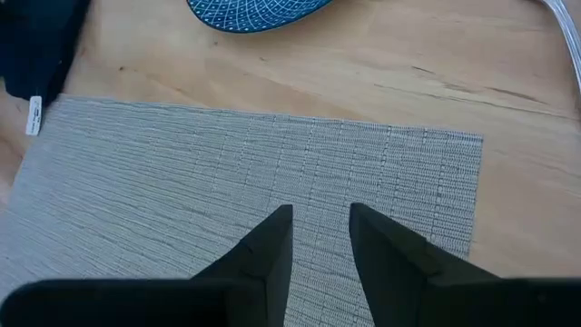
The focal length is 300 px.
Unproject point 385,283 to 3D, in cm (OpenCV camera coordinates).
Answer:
(2.4, 3.0, 7.5)

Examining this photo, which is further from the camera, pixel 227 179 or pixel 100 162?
pixel 100 162

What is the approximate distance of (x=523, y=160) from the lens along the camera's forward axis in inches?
6.43

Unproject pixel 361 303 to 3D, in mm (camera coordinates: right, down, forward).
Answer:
(42, 84, 177)

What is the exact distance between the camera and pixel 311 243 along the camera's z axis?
7.80 inches

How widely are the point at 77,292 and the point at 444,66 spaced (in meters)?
0.217

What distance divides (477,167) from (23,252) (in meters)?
0.439

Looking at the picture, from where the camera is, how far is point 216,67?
273 millimetres

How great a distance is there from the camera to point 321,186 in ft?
0.674

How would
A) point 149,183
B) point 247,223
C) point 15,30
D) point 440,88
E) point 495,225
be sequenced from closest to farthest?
point 495,225 → point 440,88 → point 247,223 → point 149,183 → point 15,30

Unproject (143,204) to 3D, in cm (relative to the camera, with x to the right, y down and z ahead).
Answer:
(-13.5, 3.6, 26.6)

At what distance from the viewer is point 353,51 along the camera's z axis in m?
0.221

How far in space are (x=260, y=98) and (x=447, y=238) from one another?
169 millimetres

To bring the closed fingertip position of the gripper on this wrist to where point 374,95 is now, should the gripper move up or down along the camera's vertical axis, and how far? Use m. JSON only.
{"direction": "up", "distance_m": 0.067}

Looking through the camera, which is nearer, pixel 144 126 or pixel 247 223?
pixel 247 223

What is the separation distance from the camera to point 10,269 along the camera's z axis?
1.049 feet

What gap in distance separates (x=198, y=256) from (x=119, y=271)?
87 millimetres

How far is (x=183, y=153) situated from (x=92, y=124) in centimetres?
14.6

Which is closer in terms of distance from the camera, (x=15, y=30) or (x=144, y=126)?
(x=144, y=126)

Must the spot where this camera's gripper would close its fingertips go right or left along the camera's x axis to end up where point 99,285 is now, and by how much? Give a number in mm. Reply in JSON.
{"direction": "left", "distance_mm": 33}

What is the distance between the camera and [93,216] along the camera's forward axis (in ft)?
0.947

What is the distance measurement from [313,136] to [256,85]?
7.3cm

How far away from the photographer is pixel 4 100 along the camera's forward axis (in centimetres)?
42.4

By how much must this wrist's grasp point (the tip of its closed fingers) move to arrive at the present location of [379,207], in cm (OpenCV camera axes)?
(4.5, 0.9, 7.8)

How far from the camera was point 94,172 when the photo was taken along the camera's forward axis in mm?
305

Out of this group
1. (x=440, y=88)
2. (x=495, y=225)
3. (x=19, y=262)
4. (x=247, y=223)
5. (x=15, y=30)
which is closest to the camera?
(x=495, y=225)

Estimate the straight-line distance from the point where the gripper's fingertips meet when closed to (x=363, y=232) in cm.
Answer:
2.3
